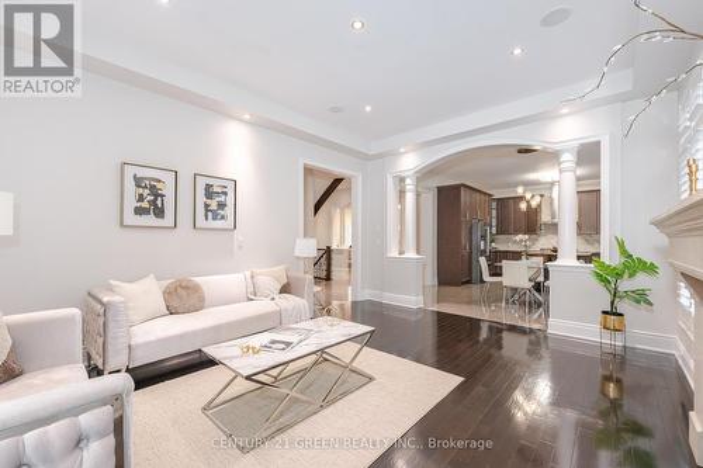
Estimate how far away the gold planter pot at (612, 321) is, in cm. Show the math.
Opposite edges: (600, 321), (625, 321)
True size ≈ 27.2 cm
Apparent size = 625 - 600 = 25 px
Focal length ≈ 300 px
Distance from the camera = focal length × true size / apparent size = 300 × 27.2 / 25 = 326.4 cm
